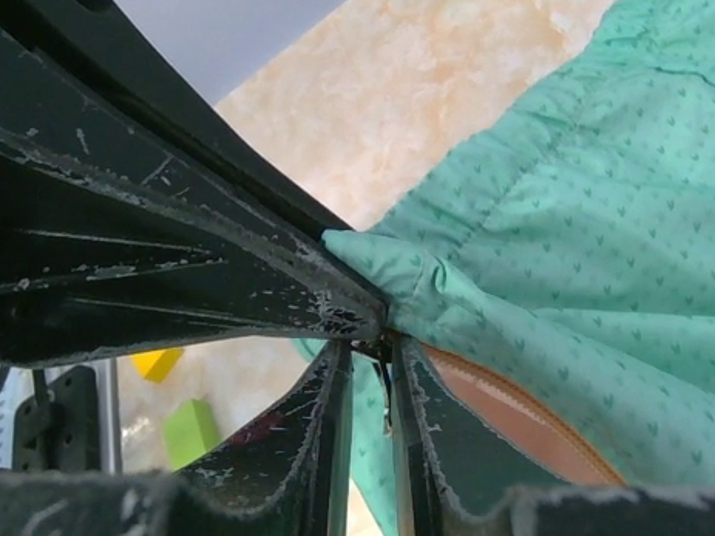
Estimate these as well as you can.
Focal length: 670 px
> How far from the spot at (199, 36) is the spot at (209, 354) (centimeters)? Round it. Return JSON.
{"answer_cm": 26}
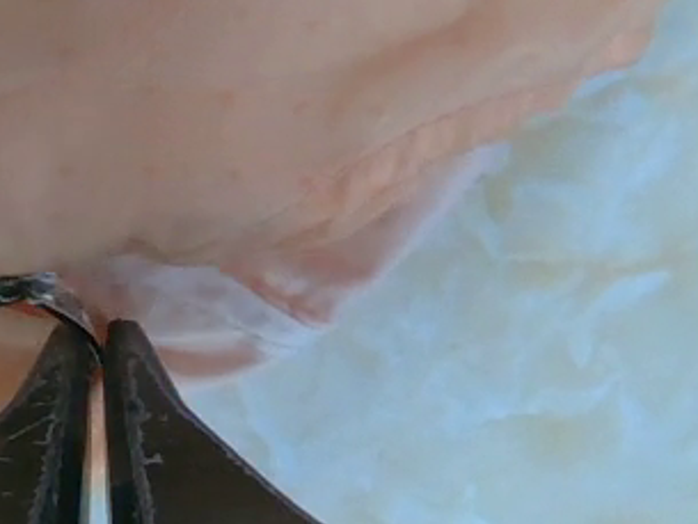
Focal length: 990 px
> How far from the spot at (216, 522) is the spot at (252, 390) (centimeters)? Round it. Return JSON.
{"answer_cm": 11}
